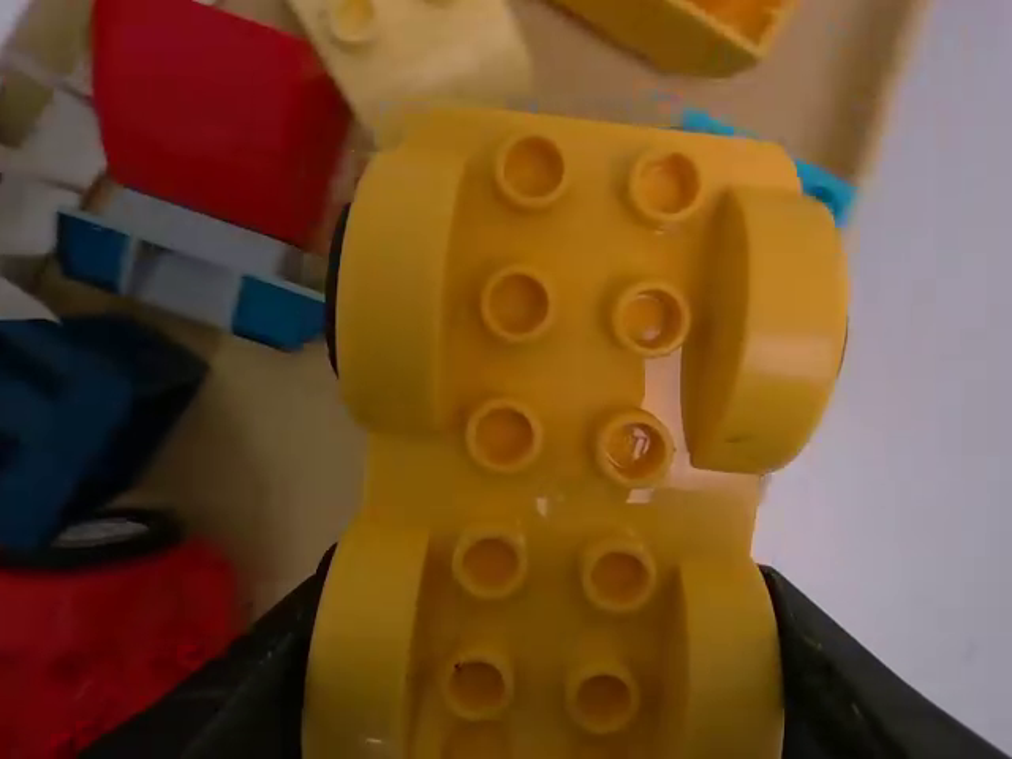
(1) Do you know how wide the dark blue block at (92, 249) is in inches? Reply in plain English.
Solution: I'd estimate 0.5 inches.
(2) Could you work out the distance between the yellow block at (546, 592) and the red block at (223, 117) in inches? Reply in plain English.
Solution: I'd say 3.5 inches.
